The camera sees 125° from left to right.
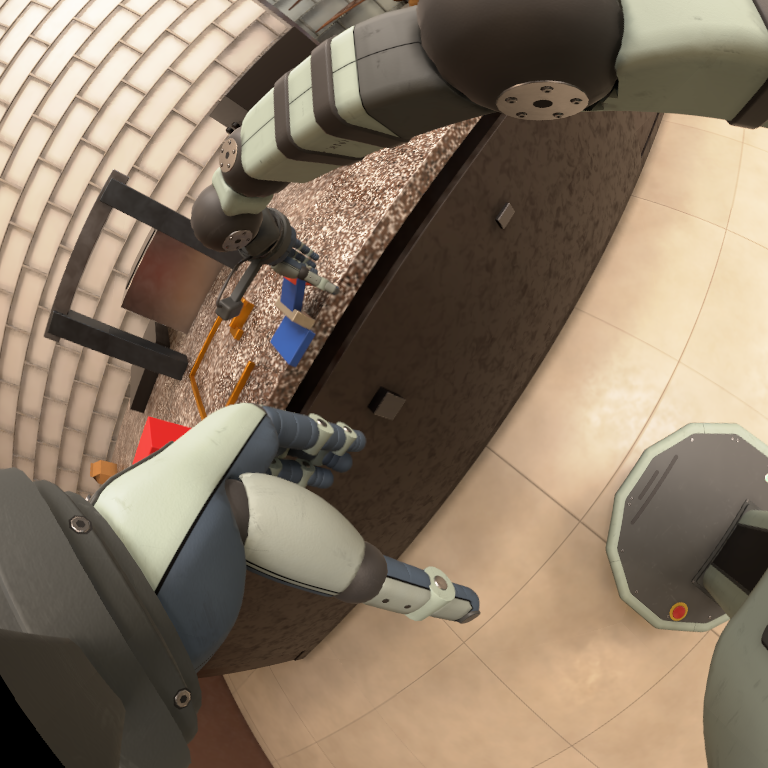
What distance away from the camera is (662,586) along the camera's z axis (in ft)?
1.762

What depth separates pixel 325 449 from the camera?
0.511 feet

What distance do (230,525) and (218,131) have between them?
69.65 inches

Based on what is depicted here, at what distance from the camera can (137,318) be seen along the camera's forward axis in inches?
54.83

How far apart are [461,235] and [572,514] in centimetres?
88.6

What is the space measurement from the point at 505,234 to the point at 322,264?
396mm

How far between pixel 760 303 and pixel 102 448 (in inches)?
119.83

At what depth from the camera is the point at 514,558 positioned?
39.85 inches

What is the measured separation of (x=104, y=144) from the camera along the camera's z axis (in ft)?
2.959

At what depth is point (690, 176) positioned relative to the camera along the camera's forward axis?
0.871 m

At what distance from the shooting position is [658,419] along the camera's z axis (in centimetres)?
84.8

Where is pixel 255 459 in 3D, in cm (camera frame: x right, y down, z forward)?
(-3.5, 2.1, 9.1)

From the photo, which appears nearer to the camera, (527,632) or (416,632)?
(527,632)

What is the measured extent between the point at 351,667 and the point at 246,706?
123.0cm

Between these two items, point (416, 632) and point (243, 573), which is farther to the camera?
point (416, 632)

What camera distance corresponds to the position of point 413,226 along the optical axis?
59.2 centimetres

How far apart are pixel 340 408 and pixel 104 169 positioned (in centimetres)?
150.3

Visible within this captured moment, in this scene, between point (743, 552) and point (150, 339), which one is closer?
point (743, 552)

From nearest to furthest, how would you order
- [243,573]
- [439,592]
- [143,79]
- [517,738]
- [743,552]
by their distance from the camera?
[243,573]
[439,592]
[743,552]
[517,738]
[143,79]

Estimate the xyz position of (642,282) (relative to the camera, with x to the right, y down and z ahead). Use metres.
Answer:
(0.912, -0.358, 0.973)

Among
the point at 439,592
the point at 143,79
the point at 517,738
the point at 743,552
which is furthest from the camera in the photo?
the point at 143,79

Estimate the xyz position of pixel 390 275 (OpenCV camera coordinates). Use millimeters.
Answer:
(11, -182, 571)

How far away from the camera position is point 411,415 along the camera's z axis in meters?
0.785
